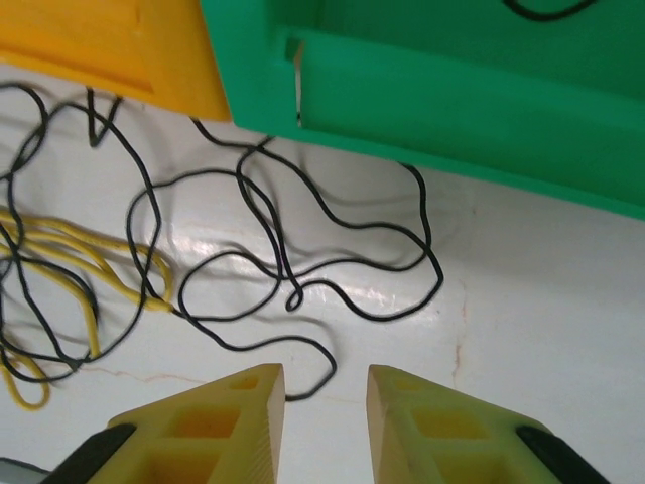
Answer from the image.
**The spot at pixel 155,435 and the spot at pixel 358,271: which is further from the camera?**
spot at pixel 358,271

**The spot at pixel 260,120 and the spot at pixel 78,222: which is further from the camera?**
spot at pixel 78,222

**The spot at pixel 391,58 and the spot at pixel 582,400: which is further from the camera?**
spot at pixel 582,400

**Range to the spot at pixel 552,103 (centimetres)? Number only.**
6.9

